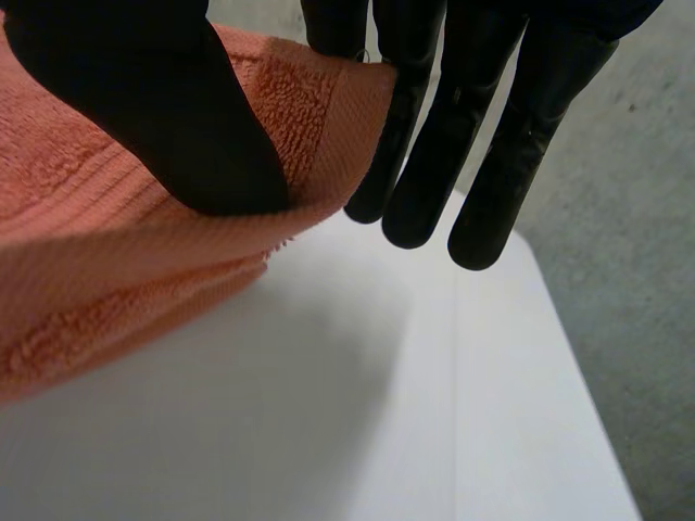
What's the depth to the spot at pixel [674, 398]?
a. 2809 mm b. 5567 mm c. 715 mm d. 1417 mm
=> c
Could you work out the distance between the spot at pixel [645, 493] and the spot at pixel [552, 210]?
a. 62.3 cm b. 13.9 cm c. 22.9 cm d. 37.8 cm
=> a
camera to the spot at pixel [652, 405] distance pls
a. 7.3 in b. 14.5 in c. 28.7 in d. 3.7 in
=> c
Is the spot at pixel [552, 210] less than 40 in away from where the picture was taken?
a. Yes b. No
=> a
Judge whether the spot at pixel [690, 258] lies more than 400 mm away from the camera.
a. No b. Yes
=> b
